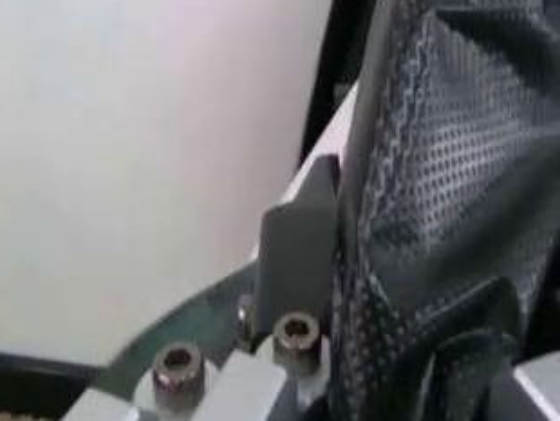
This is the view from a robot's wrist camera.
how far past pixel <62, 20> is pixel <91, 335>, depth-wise approximately 112 millimeters
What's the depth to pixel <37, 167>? approximately 446 millimeters
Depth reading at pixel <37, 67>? approximately 415 millimeters
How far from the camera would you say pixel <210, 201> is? approximately 483 millimeters
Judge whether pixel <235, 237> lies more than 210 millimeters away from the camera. yes
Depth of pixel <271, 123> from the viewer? approximately 461 millimeters
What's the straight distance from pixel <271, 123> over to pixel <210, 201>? approximately 72 millimeters
